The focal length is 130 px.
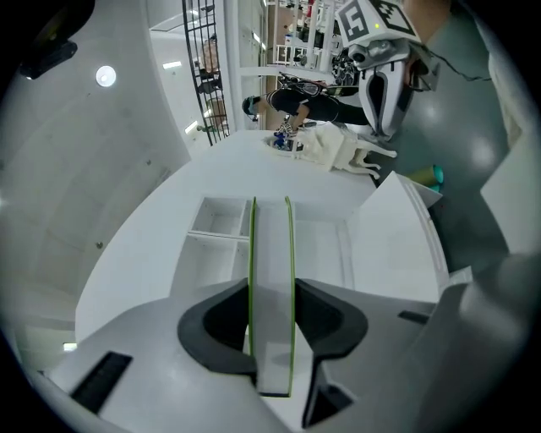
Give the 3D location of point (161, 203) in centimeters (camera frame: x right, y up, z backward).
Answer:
(-115.5, 12.9, -111.5)

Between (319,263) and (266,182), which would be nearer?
(319,263)

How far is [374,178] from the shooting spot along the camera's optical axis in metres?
1.444

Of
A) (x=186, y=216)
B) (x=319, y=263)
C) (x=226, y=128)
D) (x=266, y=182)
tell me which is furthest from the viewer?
(x=226, y=128)

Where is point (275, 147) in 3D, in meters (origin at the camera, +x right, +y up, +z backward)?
(0.065, 0.940, -1.639)

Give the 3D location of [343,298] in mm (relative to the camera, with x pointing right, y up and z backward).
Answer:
(44, -50, -63)

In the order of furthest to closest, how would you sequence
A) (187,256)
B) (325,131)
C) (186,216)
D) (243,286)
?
(325,131)
(186,216)
(187,256)
(243,286)

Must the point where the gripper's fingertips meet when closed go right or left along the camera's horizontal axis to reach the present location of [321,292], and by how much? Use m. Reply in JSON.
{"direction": "right", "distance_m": 0.027}

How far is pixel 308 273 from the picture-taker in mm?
839

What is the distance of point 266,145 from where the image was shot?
1.598 metres

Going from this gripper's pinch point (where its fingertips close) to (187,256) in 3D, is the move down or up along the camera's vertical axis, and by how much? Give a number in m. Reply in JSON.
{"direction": "down", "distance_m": 0.202}

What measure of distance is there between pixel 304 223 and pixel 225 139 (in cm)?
181.2

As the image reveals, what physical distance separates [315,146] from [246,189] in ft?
3.712

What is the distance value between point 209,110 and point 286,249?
537.5 centimetres

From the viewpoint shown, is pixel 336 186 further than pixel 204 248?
Yes

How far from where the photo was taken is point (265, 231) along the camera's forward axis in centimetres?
10.4

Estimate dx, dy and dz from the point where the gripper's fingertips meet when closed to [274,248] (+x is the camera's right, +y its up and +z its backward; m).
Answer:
(-0.005, 0.027, 0.009)

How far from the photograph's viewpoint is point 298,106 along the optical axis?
1.000 meters

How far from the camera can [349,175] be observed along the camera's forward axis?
143.5 centimetres

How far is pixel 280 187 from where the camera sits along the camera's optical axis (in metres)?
1.241

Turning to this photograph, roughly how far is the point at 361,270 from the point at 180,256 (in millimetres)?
1162

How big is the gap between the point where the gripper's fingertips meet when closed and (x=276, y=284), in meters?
0.018

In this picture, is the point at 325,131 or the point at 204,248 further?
the point at 325,131

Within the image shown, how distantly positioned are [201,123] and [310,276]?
608.9 centimetres

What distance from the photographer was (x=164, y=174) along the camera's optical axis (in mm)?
3922

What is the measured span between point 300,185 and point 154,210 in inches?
61.53

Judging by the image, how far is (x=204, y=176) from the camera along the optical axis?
1.320 m
